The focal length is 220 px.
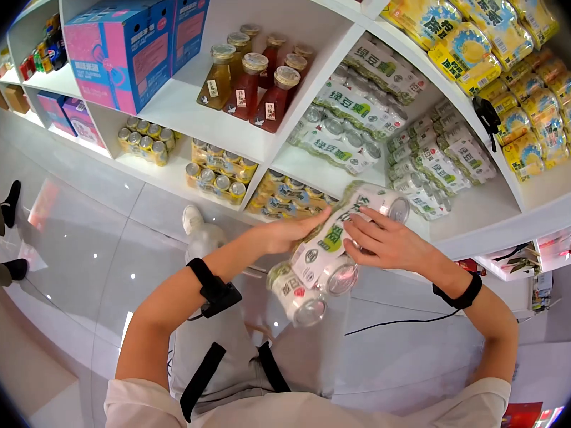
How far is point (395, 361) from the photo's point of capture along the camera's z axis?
1.22 m

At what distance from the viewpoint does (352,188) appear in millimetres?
362

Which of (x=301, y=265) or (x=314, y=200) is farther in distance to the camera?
(x=314, y=200)

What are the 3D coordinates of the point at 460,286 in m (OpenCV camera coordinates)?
(0.259, 0.108, 0.235)

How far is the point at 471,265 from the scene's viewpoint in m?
1.17

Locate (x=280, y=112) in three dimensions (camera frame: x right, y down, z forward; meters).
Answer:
(-0.014, -0.264, 0.530)

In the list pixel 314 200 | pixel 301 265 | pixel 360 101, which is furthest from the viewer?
pixel 314 200

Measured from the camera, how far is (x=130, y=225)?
851 mm

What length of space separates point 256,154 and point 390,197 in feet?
1.18

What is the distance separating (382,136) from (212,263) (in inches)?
20.78

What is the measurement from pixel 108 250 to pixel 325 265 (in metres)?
0.99

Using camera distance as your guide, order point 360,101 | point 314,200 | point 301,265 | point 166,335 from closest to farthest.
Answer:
1. point 166,335
2. point 301,265
3. point 360,101
4. point 314,200

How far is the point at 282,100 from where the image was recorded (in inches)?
20.11

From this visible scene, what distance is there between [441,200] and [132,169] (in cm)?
129.0

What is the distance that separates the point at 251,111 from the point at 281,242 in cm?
37.9

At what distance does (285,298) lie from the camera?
1.005 ft

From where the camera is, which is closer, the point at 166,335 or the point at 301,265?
the point at 166,335

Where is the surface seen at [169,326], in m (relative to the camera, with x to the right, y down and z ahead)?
(-0.149, 0.144, 0.227)

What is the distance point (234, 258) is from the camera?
30.4cm

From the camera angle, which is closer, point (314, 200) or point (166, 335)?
point (166, 335)

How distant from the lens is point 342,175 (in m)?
0.62

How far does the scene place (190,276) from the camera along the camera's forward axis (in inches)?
10.38

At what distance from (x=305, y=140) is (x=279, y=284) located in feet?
1.27
